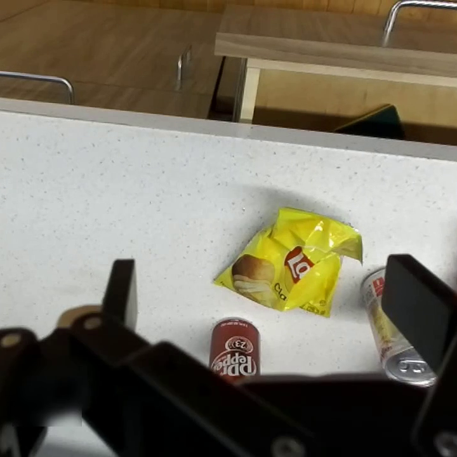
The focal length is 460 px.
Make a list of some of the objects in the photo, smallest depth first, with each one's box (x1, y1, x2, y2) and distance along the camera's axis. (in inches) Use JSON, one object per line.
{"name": "silver beverage can", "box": [361, 268, 436, 387], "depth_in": 15.6}
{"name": "yellow chip bag", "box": [215, 208, 362, 317], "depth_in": 16.9}
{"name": "dark red soda can", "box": [209, 317, 260, 382], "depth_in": 19.5}
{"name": "dark green object", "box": [335, 105, 405, 140], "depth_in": 20.6}

